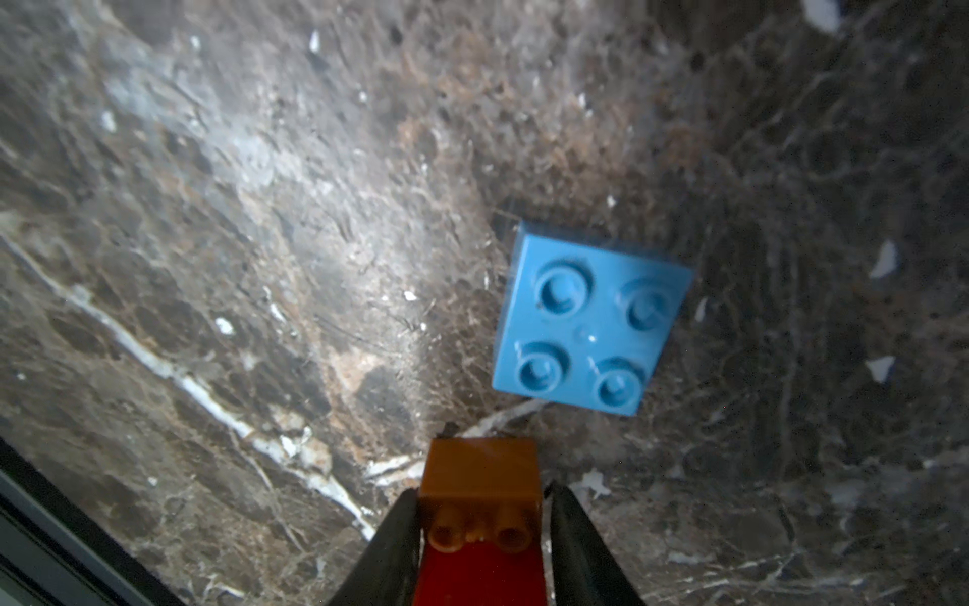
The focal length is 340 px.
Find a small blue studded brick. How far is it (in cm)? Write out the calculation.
Location: (593, 301)
Edges: (504, 305), (665, 341)
Apparent span = sqrt((665 - 504)**2 + (341 - 305)**2) = 165 px
Real span ~ 3.3 cm
Distance from the camera = focal length * real span / apparent span = 340 * 3.3 / 165 = 6.8 cm
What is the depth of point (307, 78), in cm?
7.1
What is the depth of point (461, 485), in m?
0.084
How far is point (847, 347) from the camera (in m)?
0.087
